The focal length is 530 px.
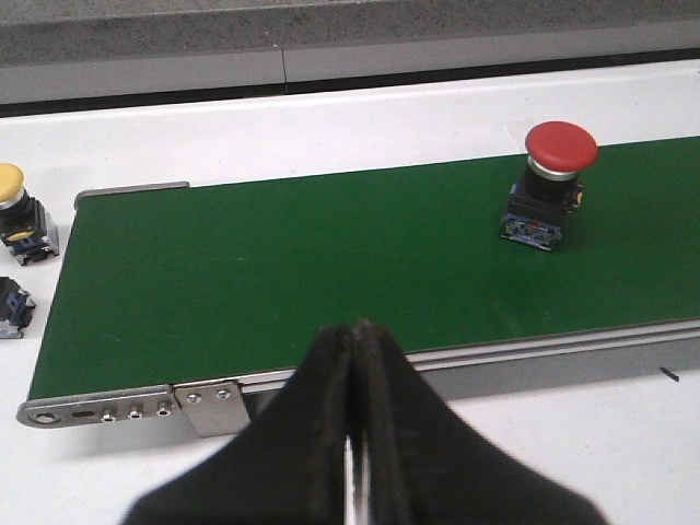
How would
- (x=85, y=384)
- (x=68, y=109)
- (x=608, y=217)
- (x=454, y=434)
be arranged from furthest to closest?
(x=68, y=109) → (x=608, y=217) → (x=85, y=384) → (x=454, y=434)

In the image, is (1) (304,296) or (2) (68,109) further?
(2) (68,109)

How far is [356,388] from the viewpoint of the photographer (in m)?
0.098

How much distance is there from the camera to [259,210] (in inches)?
14.37

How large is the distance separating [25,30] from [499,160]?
0.417 m

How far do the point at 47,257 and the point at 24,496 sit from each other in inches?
7.10

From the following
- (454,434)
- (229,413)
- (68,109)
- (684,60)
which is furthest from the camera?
(684,60)

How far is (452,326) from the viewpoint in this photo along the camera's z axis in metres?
0.305

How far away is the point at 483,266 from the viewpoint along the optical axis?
1.090 feet

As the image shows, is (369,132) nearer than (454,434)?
No

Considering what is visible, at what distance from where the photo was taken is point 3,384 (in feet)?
1.176

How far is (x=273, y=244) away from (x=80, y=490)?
0.599ft

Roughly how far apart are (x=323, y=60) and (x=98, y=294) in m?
0.327

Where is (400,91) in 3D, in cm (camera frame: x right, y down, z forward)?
(5.2, -15.4, 56.4)

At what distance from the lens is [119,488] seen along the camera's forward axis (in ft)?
1.041

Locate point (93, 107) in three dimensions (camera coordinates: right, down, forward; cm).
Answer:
(-25.9, -13.1, 54.4)

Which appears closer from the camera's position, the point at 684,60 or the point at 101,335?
the point at 101,335

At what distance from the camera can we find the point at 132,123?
20.84 inches

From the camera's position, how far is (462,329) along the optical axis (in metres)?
0.304

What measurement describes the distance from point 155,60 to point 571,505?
1.772ft

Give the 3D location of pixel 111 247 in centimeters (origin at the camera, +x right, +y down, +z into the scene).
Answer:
(-15.3, 0.6, 34.5)

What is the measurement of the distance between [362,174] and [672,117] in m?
0.350

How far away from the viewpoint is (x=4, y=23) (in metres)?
0.465
